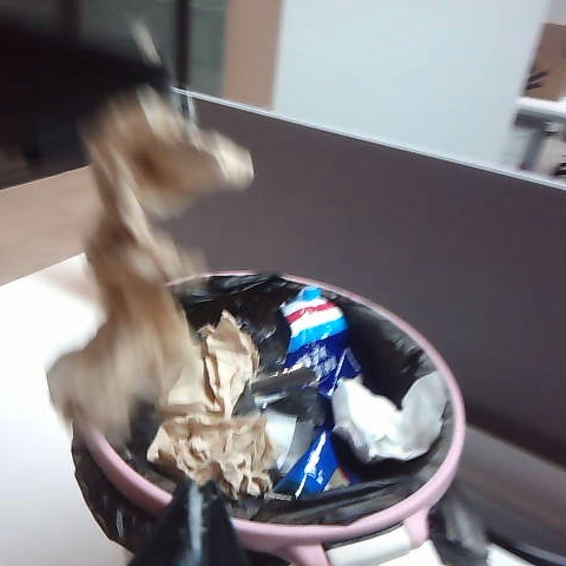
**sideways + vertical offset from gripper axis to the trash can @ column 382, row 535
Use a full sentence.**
Aligning the claw with the trash can @ column 382, row 535 in the gripper's frame takes 74 millimeters right and 164 millimeters down.

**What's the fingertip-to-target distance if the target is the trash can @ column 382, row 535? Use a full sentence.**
The Euclidean distance from the gripper fingertips to the trash can @ column 382, row 535 is 206 millimeters.

